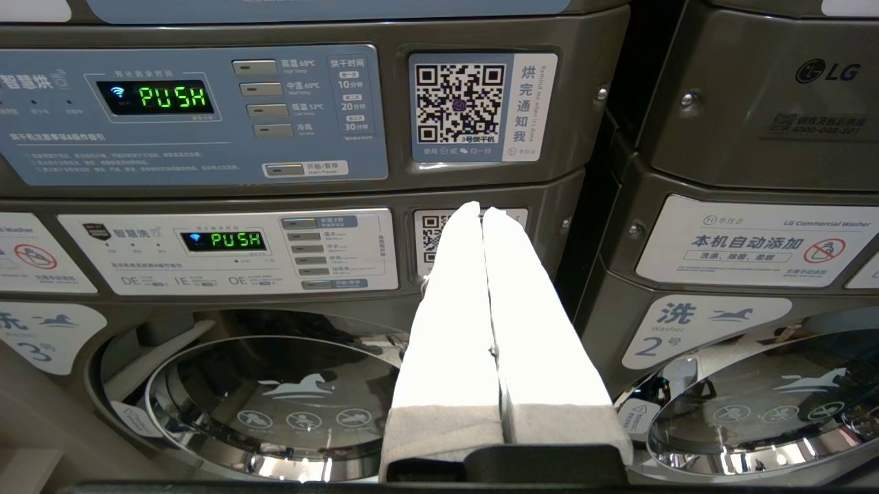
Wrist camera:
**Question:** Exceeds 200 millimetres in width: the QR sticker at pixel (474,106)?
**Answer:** No.

